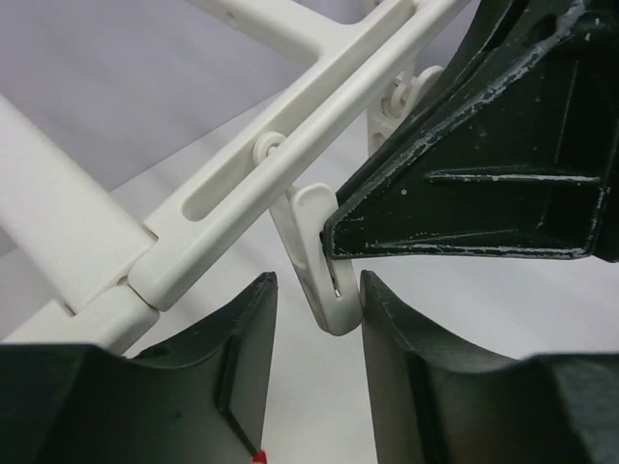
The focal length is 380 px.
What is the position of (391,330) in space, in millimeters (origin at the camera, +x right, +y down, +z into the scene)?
(18, 23, 89)

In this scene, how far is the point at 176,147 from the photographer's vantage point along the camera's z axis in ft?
2.172

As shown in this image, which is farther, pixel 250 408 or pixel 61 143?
pixel 61 143

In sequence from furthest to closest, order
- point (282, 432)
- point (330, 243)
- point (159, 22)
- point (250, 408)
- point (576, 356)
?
point (159, 22), point (282, 432), point (330, 243), point (250, 408), point (576, 356)

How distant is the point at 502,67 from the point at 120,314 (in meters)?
0.119

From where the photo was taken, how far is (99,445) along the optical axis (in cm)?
3.7

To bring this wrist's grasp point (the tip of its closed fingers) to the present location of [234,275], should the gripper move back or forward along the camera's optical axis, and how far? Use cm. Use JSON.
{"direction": "forward", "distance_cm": 37.7}

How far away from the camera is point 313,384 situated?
44.3 centimetres

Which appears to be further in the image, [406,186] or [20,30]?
[20,30]

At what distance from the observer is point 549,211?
119 mm

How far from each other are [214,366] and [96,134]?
591 millimetres

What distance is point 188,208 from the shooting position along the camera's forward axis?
0.341 feet

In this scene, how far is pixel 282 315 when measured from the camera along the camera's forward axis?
1.612 ft

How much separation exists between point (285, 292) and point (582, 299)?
15.44 inches

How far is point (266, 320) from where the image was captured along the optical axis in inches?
4.62

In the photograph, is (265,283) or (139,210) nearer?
(265,283)

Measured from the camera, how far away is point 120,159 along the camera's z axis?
599 mm

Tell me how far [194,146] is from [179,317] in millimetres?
326

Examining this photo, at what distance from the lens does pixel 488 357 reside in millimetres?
72

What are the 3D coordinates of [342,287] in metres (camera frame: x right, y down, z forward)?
(0.009, 0.018, 0.123)

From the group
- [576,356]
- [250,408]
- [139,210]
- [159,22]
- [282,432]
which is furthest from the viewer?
[139,210]

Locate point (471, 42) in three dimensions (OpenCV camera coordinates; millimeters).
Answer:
(51, -62, 121)

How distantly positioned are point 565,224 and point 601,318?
47.5 centimetres

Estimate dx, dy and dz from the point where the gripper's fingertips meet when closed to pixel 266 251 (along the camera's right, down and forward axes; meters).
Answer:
(-0.070, 0.009, 0.399)

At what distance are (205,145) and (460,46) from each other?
0.613 metres

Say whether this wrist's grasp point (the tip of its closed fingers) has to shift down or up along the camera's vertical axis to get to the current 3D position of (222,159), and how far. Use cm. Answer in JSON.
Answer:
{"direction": "up", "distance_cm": 4.0}

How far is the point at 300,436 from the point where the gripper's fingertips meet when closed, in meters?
0.335
